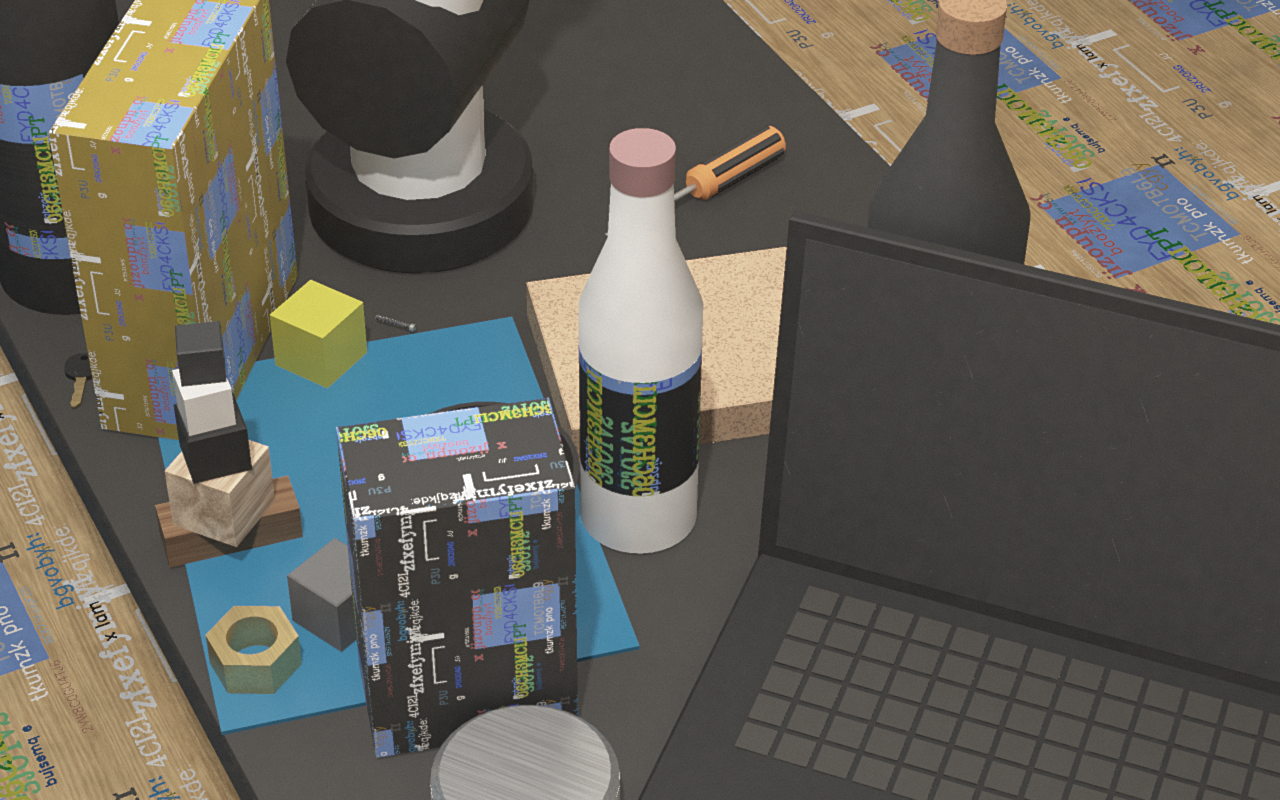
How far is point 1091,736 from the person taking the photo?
118.7 centimetres

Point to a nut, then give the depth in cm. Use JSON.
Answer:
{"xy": [249, 633], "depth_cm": 123.4}

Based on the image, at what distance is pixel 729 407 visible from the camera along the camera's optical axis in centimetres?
134.1

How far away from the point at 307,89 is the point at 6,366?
3.430ft

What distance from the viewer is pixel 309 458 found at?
134.0 cm

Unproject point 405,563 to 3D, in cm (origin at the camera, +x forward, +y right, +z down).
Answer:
(110.8, -10.2, 7.1)

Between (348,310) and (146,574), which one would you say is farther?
(348,310)

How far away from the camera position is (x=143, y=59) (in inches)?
50.09

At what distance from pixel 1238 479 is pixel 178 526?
0.52m

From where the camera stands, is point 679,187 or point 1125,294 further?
point 679,187

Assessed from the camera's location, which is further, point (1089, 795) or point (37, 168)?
point (37, 168)

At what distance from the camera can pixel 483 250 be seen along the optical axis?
57.52 inches

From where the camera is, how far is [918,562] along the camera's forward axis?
1243mm

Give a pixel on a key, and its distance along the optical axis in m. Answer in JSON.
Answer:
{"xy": [79, 374], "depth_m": 1.388}

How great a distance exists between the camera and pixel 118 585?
2.15 m

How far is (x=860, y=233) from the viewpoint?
115.2 centimetres

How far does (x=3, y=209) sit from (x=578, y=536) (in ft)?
1.22

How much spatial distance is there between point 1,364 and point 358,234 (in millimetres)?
1013

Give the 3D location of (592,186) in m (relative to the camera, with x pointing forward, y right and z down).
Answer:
(1.524, -0.028, -0.128)
